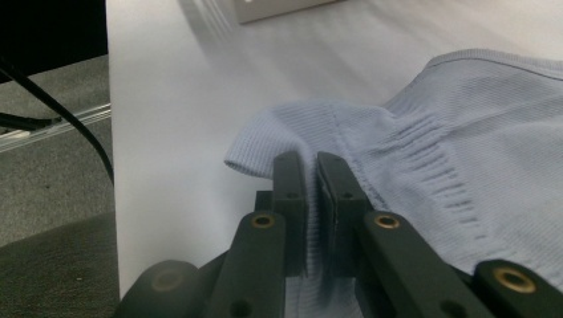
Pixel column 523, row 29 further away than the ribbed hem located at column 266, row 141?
yes
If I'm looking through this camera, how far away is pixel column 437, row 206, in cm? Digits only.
12.0
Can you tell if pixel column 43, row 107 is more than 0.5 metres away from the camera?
yes
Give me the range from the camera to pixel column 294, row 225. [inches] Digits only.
3.0
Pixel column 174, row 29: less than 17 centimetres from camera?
no
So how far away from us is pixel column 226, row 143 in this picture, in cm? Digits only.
17.0
